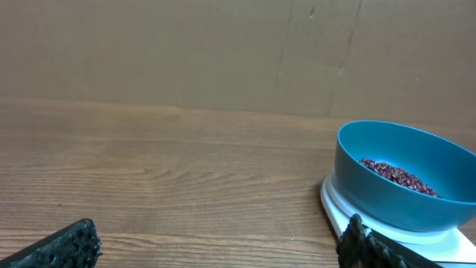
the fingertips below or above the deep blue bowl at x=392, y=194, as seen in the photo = below
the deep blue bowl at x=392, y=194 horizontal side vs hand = right
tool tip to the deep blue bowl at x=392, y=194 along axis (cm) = 13.2
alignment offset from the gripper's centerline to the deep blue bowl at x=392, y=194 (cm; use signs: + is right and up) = [16.6, -8.3]
